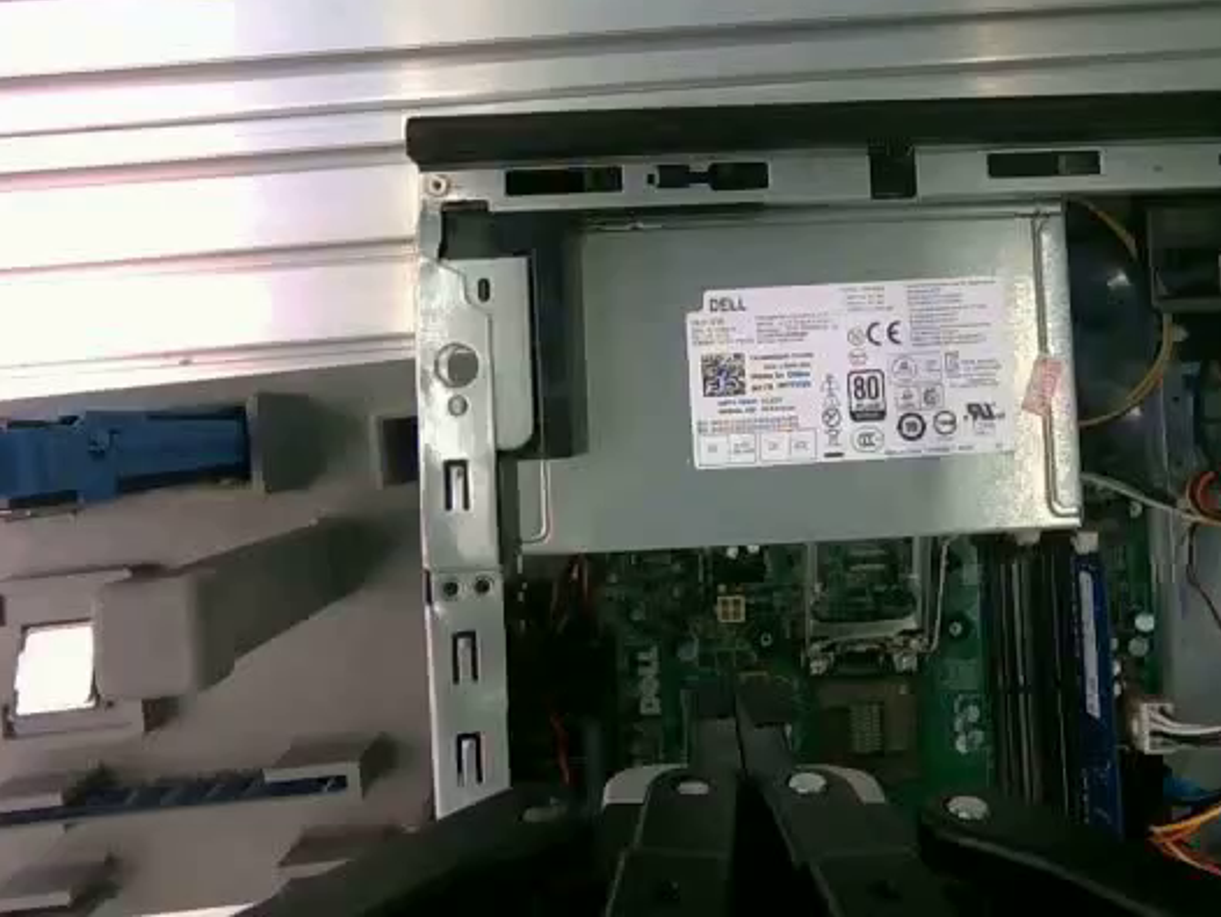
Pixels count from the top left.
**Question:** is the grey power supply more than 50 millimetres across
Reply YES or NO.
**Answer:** YES

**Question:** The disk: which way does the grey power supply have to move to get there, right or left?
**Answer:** left

